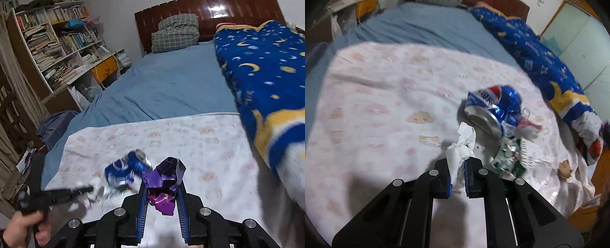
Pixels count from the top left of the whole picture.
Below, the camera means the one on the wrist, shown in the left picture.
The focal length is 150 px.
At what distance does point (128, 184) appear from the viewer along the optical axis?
270 millimetres

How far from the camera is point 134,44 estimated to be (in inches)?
76.49

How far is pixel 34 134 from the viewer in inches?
32.64

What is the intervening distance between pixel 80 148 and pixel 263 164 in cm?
51.8

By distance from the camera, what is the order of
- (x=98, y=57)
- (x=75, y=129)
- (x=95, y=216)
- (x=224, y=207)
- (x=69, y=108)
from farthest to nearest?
1. (x=98, y=57)
2. (x=69, y=108)
3. (x=75, y=129)
4. (x=95, y=216)
5. (x=224, y=207)

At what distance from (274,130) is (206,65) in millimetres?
682

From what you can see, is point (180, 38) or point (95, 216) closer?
point (95, 216)

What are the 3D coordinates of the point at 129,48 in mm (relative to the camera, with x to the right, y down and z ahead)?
(-346, -1106, 1988)

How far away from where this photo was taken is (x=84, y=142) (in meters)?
0.500

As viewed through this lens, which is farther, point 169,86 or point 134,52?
point 134,52

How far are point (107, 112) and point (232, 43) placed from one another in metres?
0.763

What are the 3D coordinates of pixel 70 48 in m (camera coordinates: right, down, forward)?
(-0.954, -0.922, 1.436)

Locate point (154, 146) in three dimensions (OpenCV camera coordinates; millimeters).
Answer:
(4, 56, 369)

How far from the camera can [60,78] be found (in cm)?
113.5

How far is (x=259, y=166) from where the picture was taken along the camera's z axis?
21.2 cm

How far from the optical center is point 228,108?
398 millimetres

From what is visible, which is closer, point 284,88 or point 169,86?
point 284,88

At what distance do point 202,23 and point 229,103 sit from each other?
1486mm

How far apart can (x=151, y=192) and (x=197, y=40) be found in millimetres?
1594

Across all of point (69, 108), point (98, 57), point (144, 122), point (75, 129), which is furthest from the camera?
point (98, 57)

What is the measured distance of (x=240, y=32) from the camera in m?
0.996

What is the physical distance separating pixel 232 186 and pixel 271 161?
0.079 m

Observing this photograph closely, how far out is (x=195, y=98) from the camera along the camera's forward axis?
0.510 meters
